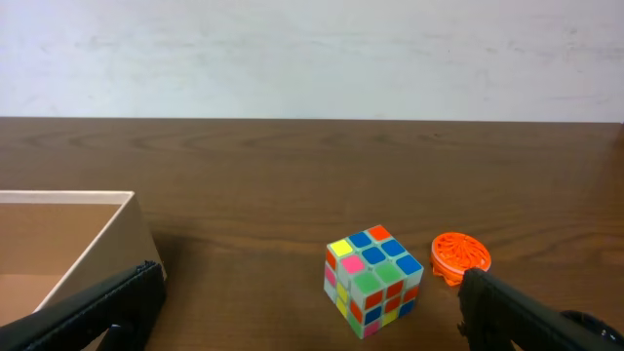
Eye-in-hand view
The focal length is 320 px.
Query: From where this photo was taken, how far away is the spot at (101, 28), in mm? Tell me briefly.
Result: About 531 millimeters from the camera.
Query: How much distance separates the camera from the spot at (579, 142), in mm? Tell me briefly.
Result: Somewhere near 515 millimeters.
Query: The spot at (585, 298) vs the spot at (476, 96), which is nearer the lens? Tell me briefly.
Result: The spot at (585, 298) is closest.
